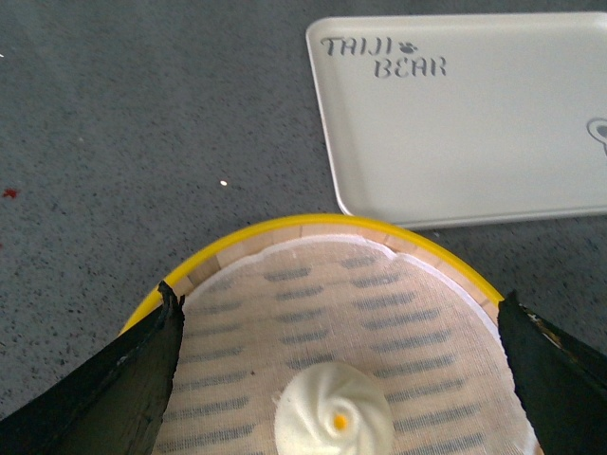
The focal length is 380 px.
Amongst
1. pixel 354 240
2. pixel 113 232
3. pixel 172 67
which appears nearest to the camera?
pixel 354 240

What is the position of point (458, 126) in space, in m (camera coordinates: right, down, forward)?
(0.148, -0.102, 0.361)

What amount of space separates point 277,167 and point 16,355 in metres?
0.221

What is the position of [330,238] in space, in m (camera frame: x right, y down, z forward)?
(0.017, 0.003, 0.234)

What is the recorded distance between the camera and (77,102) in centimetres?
36.0

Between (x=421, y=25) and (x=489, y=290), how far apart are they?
0.372 meters

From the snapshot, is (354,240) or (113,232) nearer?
(354,240)

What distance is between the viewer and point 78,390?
0.219 feet

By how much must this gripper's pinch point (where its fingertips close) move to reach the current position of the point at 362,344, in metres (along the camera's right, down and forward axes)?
(0.026, 0.044, 0.121)

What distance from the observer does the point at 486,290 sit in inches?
8.09

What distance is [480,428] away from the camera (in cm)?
20.1

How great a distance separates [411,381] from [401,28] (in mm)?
405

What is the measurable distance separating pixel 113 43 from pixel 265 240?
34.0cm

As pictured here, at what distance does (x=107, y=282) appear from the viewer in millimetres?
263

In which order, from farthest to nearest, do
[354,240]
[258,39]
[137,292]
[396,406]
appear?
[258,39], [137,292], [354,240], [396,406]

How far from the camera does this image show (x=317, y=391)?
7.10 inches

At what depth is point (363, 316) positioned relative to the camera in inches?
9.08

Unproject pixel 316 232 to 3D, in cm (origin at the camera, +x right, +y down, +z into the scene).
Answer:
(0.8, 0.0, 22.9)

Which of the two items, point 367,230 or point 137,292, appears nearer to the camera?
point 367,230

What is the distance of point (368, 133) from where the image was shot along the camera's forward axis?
1.134ft

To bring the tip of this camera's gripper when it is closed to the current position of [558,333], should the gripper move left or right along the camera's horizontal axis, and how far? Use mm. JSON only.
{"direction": "right", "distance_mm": 48}

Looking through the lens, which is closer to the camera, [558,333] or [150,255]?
[558,333]

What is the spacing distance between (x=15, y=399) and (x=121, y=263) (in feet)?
0.326

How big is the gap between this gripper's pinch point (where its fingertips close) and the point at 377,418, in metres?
0.103

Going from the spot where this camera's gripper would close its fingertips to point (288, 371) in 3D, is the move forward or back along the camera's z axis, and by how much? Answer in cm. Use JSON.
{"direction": "forward", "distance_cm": 11.2}

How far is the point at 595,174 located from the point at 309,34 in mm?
314

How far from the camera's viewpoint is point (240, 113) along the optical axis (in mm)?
353
